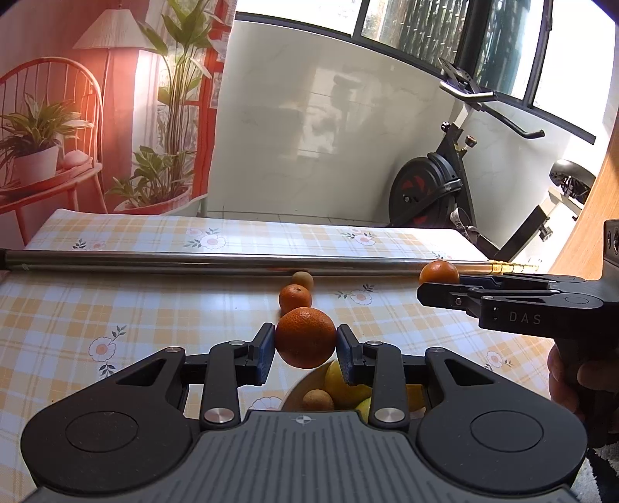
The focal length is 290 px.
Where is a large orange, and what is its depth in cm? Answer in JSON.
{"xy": [304, 332], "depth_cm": 14.0}
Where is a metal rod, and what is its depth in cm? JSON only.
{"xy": [159, 262], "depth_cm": 31.9}
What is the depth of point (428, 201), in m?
1.210
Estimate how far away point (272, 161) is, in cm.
137.0
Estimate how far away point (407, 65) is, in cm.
118.5
